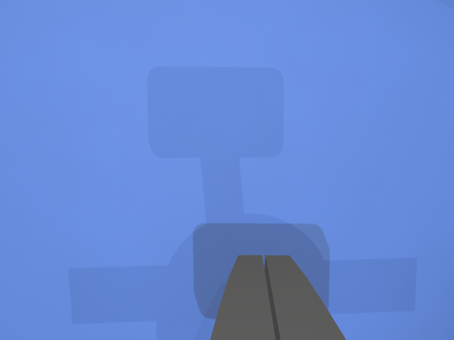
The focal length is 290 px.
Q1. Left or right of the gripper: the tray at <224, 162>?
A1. left

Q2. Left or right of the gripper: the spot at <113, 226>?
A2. left

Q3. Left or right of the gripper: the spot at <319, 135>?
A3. right

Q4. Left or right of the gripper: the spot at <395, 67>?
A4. right

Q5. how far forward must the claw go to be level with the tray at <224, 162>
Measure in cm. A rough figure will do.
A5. 3 cm

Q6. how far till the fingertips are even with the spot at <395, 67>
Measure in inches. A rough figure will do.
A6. 2 in

